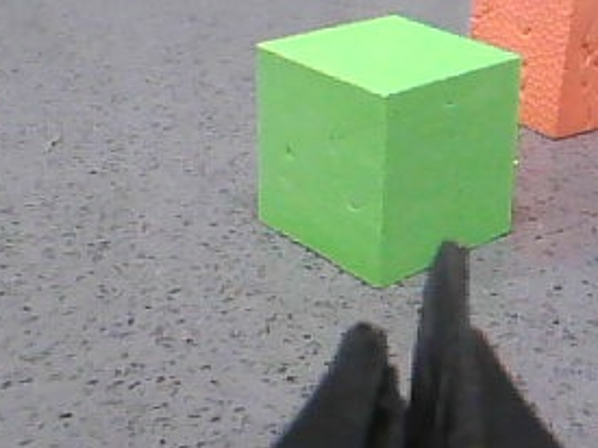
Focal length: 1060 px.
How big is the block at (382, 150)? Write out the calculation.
Actual size ~ 8.3 cm
Edge pixels: (257, 150), (514, 150)
Size in the image = 514 - 257 = 257 px
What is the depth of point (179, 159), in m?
0.402
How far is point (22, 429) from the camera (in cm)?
25.2
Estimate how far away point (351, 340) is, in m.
0.120
